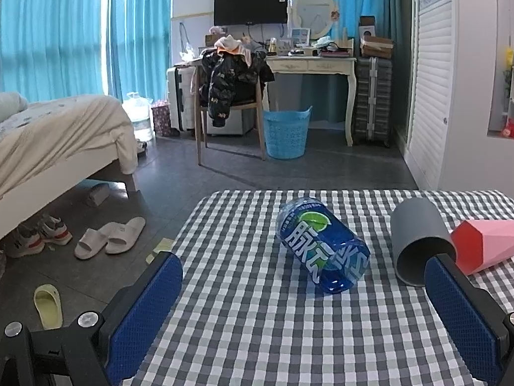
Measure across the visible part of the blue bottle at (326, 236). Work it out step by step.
Actual size ≈ 6.0 cm
Edge pixels: (301, 262), (341, 222)
Size in pixels = √((341 - 301)² + (262 - 222)²) = 57 px
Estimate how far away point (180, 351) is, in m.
0.226
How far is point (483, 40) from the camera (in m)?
1.030
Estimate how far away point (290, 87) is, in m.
2.735
